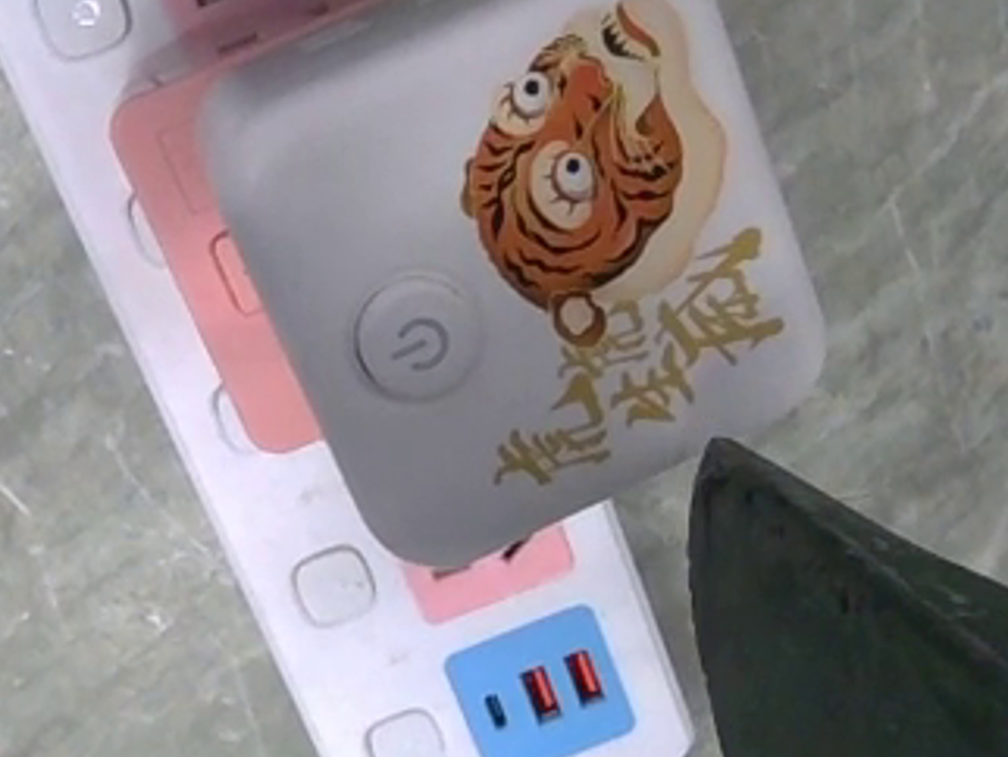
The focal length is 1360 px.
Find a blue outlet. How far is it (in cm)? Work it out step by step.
Pixel: (533, 680)
Endpoints: (466, 724), (614, 664)
Apparent size = sqrt((614 - 466)**2 + (724 - 664)**2) = 160 px
True size ~ 3.4 cm
Depth = focal length * true size / apparent size = 1360 * 3.4 / 160 = 28.9 cm
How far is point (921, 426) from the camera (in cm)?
31.4
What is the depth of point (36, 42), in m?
0.249
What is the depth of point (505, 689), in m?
0.290
